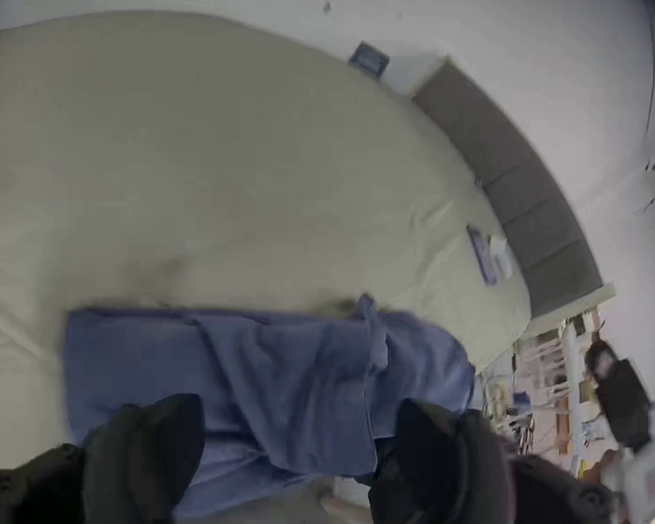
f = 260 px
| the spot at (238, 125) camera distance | 12.3 inches |
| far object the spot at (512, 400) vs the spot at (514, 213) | The spot at (512, 400) |
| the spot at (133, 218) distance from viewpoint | 7.2 inches |
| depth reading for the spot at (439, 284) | 16.7 inches |
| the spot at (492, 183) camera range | 31.8 inches |
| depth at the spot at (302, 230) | 11.4 inches |
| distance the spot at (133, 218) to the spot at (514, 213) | 39.6 inches |
